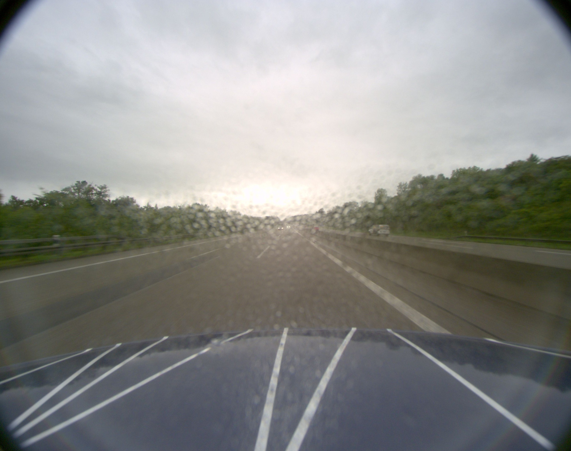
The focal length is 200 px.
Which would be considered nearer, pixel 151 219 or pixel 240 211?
pixel 151 219

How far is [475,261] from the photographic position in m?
9.24

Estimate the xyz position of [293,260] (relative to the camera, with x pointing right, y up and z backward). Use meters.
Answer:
(0.34, -1.54, -9.35)

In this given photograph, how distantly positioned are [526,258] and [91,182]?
102m

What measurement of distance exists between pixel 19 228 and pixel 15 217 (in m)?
1.08

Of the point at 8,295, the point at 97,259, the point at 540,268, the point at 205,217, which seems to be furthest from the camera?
the point at 205,217

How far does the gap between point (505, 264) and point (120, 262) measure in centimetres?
1794

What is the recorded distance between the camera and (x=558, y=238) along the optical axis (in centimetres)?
1944

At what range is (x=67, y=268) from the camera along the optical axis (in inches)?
355

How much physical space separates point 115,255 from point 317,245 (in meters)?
13.8

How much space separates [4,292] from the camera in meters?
5.65

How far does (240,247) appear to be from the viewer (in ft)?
54.3

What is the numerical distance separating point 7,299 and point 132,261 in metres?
5.67

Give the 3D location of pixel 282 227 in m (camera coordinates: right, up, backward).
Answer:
(-1.44, 0.01, -78.70)

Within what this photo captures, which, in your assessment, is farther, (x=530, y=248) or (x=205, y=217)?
(x=205, y=217)

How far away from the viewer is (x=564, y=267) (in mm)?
8149

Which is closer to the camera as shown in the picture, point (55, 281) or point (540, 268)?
point (55, 281)

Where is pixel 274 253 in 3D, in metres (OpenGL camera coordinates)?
(-0.74, -1.58, -12.24)

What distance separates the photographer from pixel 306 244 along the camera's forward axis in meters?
16.3

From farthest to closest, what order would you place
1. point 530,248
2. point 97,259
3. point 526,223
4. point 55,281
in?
point 526,223
point 530,248
point 97,259
point 55,281

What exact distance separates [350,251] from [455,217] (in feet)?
108

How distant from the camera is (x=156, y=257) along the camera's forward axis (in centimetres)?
1154

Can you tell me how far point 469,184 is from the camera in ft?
125
